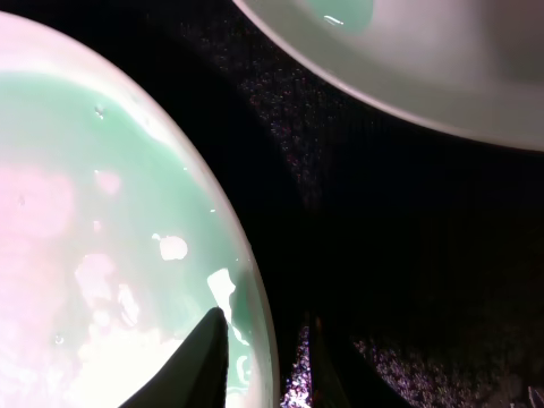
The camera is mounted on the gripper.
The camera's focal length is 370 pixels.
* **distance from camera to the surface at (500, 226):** 0.090 meters
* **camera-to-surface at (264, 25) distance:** 0.098 meters
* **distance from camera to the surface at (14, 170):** 0.124 meters
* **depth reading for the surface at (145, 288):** 0.115 meters
